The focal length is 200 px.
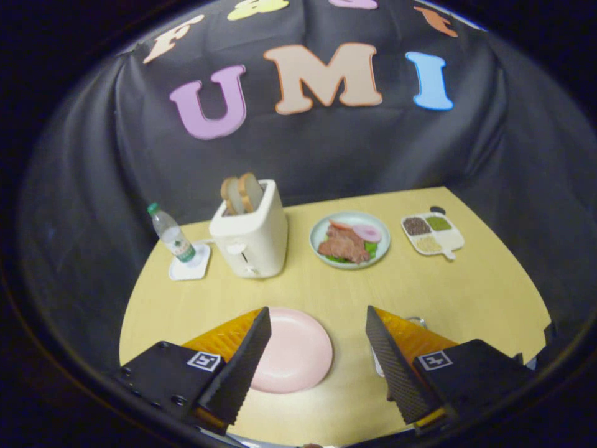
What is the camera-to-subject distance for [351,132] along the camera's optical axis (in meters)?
0.603

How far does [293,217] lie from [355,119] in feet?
1.407

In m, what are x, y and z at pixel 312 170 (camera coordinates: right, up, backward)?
(0.046, 0.219, -0.698)

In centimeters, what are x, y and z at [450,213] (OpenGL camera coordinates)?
(49.9, 4.6, -53.8)

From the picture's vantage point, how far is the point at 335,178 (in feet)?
2.346

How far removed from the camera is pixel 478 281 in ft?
1.050

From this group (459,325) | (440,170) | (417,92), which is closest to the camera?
(459,325)

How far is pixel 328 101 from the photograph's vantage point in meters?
0.538

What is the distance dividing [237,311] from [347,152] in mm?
637

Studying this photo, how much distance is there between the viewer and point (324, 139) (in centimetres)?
62.5

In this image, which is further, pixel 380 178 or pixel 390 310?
pixel 380 178

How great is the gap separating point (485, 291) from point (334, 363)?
15.06 inches

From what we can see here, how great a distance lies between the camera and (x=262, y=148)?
2.140 ft

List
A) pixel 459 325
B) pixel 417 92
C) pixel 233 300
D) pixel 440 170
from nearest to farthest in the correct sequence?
pixel 459 325, pixel 233 300, pixel 417 92, pixel 440 170

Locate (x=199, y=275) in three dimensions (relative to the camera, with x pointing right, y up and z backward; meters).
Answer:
(-0.272, -0.154, -0.492)

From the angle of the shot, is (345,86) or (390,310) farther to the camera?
(345,86)

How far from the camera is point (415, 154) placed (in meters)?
0.621

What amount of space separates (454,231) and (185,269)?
0.788 meters

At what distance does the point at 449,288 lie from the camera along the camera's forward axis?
336mm

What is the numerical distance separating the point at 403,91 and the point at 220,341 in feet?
2.650

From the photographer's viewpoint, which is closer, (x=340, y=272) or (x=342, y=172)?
(x=340, y=272)

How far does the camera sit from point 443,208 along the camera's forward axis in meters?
0.569

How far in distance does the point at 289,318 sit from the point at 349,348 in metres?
0.133
